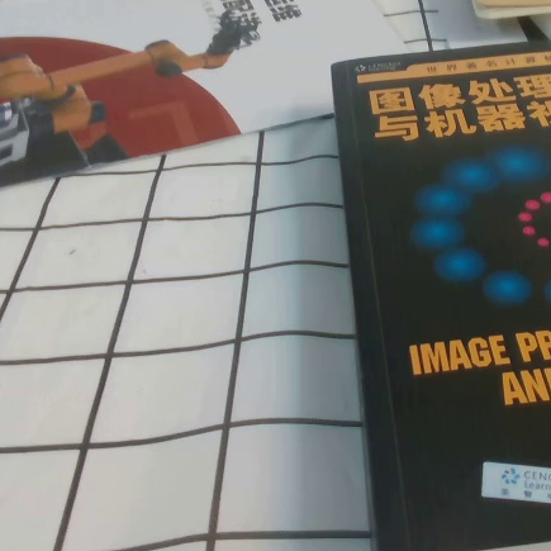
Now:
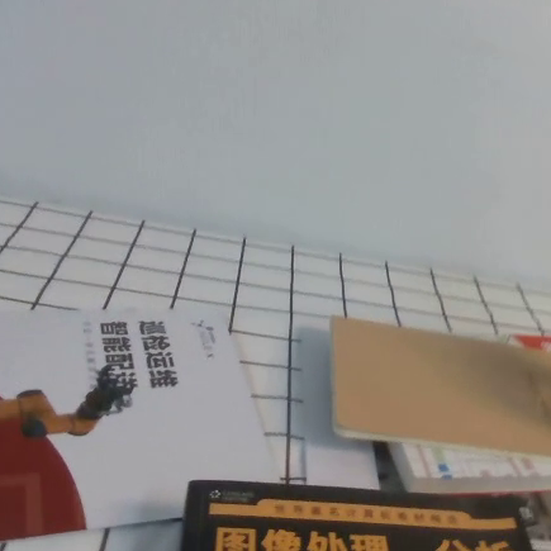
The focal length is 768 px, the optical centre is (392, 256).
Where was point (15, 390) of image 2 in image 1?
[143, 44]
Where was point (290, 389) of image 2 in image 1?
[422, 3]
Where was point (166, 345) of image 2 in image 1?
out of view
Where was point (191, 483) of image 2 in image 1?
[334, 65]
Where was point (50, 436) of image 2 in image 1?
[185, 73]
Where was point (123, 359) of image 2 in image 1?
[241, 3]
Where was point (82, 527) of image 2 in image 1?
[237, 133]
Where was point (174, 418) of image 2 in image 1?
[305, 42]
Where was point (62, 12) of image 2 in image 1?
out of view
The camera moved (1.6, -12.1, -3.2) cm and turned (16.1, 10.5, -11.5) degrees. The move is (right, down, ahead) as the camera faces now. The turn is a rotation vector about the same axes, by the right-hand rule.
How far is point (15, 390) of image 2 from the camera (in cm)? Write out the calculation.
In image 1: (143, 44)
Lens distortion: small
Without the rotation = (143, 44) rotated by (-16.1, -10.5, 11.5) degrees = (21, 196)
Shift in y = 196 − 390 = -194 px
Pixels from centre = 196 − 256 = -60 px
Depth = (focal length × move down − pixels from centre × move ahead) ÷ shift = (768 × (-12.1) − (-60) × (-3.2)) ÷ (-194) = (-9292.8 − 192) ÷ (-194) = -9484.8 ÷ (-194) = 48.9 cm
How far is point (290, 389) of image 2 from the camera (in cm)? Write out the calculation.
In image 1: (422, 3)
Lens distortion: small
Without the rotation = (422, 3) rotated by (-16.1, -10.5, 11.5) degrees = (309, 222)
Shift in y = 222 − 389 = -167 px
Pixels from centre = 222 − 256 = -34 px
Depth = (focal length × move down − pixels from centre × move ahead) ÷ shift = (768 × (-12.1) − (-34) × (-3.2)) ÷ (-167) = (-9292.8 − 108.8) ÷ (-167) = -9401.6 ÷ (-167) = 56.3 cm
